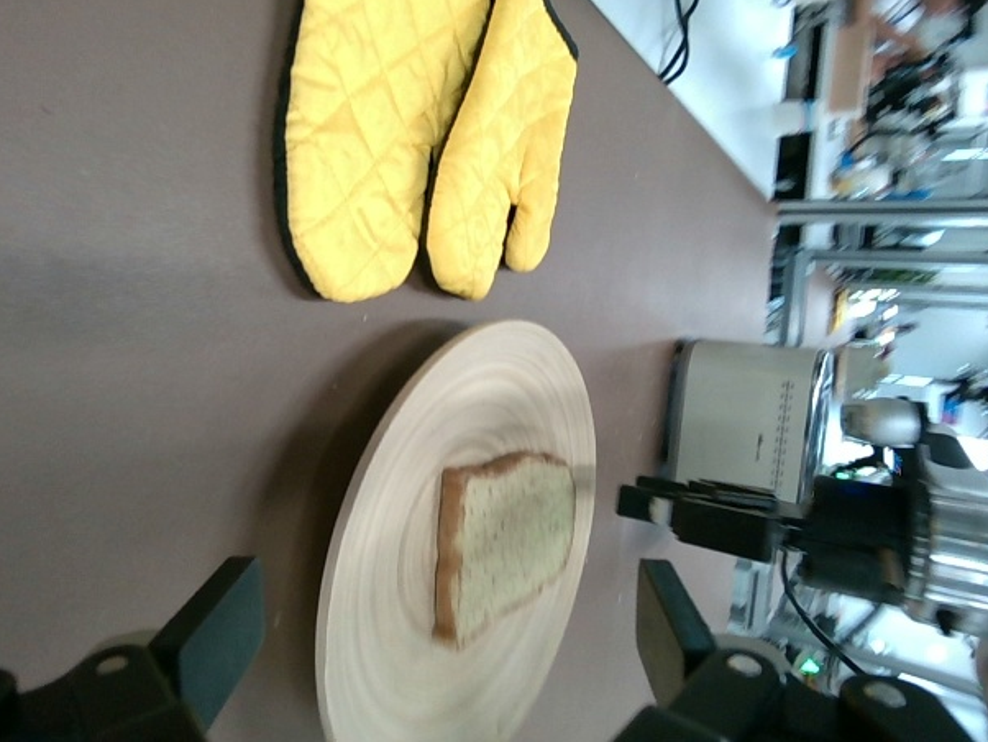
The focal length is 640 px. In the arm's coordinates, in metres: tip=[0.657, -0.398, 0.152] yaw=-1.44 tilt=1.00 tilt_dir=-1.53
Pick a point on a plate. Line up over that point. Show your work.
Plate: pixel (452, 430)
Going straight down, the gripper lands at: (130, 484)
Error right in the image ≈ 0.177 m
Error up in the image ≈ -0.018 m, ignoring height (the point only appears above the landing spot because of the viewpoint)
Image right, in the arm's axes = (cos(yaw), sin(yaw)) = (cos(-1.44), sin(-1.44)) = (0.130, -0.991)
Image up, in the arm's axes = (-sin(yaw), cos(yaw)) = (0.991, 0.130)
Move = error right * image right + error up * image up = 0.177 * (0.130, -0.991) + (-0.018) * (0.991, 0.130) = (0.005, -0.178) m
New position = tip + move = (0.657, -0.398) + (0.005, -0.178) = (0.662, -0.576) m
Distance to move = sqrt(0.005^2 + (-0.178)^2) = 0.178 m
Already lined up (within 0.02 m)? 0.178 >= 0.02, so no
